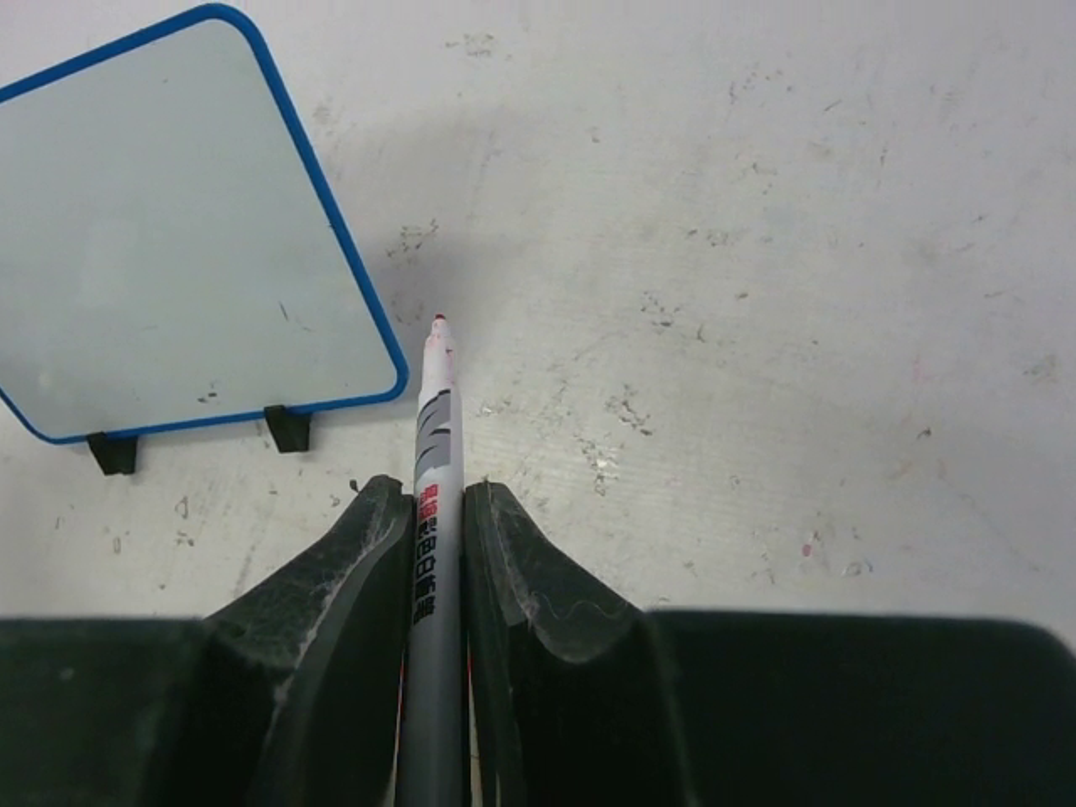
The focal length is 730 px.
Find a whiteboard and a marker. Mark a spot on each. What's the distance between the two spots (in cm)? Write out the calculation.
Whiteboard: pixel (98, 214), depth: about 38.2 cm
Marker: pixel (434, 668), depth: about 10.5 cm
Difference in the image plane: about 22.9 cm
Depth difference = 38.2 - 10.5 = 27.7 cm
Distance = sqrt(difference in the image plane^2 + depth difference^2) = sqrt(22.9^2 + 27.7^2) = 35.9 cm
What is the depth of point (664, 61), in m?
0.429
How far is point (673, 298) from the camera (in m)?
0.391
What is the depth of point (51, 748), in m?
0.028
